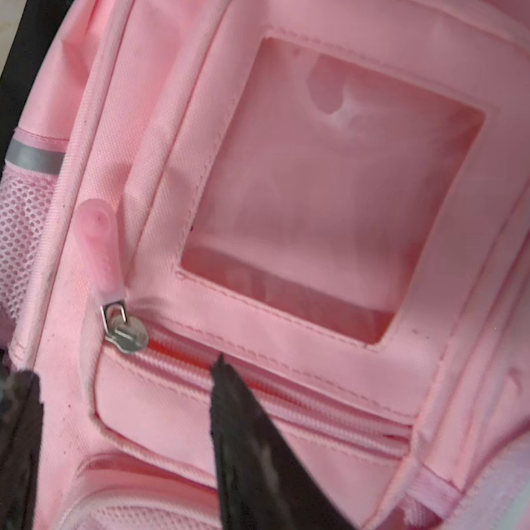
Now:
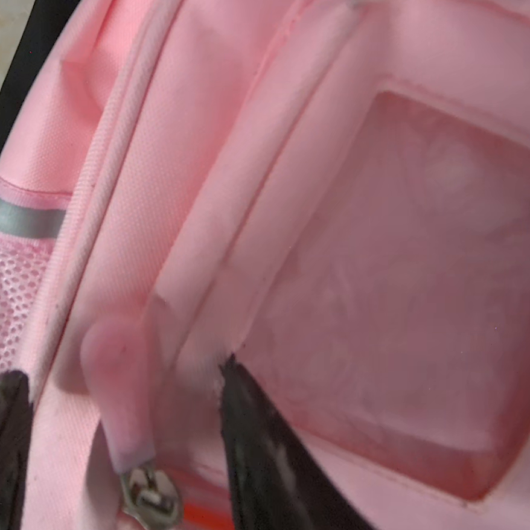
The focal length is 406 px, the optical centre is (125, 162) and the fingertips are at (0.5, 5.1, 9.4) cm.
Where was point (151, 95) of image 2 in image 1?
[120, 56]
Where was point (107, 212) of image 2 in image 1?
[95, 137]
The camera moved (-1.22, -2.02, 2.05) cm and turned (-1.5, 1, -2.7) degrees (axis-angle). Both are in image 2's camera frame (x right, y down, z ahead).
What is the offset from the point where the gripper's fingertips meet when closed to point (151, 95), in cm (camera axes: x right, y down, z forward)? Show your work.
In image 1: (120, 56)
Lens distortion: small
Without the rotation = (120, 56) rotated by (1.5, -1, 2.7) degrees = (118, 44)
Shift in y = 44 − 95 = -51 px
Pixels from centre = 44 − 162 = -118 px
Depth = (focal length × move down − pixels from centre × move ahead) ÷ shift = (406 × (-2.02) − (-118) × 2.05) ÷ (-51) = (-820.12 − (-241.9)) ÷ (-51) = -578.22 ÷ (-51) = 11.3 cm
Right of the camera ≈ 0.7 cm
Down from the camera ≈ -1.7 cm
Offset = (right, down, depth) − fingertips = (0.7, -1.7, 11.3) − (0.5, 5.1, 9.4) = (0.2, -6.8, 1.9) cm
Between the fingers? no
